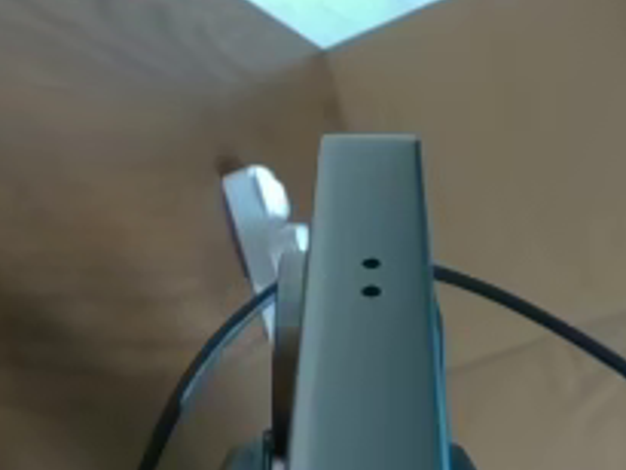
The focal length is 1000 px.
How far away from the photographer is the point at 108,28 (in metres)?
0.674

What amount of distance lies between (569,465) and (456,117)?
38.7cm

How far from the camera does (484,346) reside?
3.450ft

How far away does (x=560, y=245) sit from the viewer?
3.414 feet

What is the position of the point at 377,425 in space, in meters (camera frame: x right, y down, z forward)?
(0.006, 0.016, 0.087)

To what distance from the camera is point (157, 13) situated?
0.766m

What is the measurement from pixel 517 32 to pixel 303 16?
0.239m

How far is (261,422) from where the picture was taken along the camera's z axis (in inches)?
27.46

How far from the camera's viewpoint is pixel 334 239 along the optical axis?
108 millimetres

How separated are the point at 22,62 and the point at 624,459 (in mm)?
710

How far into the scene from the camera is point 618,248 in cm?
101.9

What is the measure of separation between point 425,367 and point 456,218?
39.54 inches

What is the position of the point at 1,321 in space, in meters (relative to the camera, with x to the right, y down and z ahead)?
(-0.141, 0.039, 0.470)

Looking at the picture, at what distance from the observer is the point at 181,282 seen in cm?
65.4

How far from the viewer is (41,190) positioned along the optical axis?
0.536 metres

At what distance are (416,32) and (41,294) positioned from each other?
72.6 centimetres

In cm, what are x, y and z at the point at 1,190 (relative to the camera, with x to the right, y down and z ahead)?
(-15.3, -2.3, 50.3)

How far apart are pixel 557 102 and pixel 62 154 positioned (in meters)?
0.646
